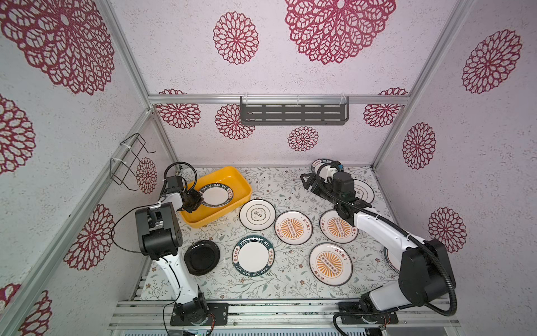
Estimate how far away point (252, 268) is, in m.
0.85
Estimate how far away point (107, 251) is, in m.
0.73
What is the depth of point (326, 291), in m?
0.81
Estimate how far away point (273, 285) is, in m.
0.82
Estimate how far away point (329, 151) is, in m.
1.23
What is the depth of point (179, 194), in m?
0.75
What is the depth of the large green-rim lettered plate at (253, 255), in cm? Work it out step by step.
Edge pixels: (238, 240), (268, 270)
Actual size: about 18.0 cm
Size in pixels = sqrt((268 - 238)^2 + (270 - 240)^2) = 42 px
Focal length: about 210 px
Distance = focal length * actual size / size in pixels = 210 * 18.0 / 42 = 90.0 cm
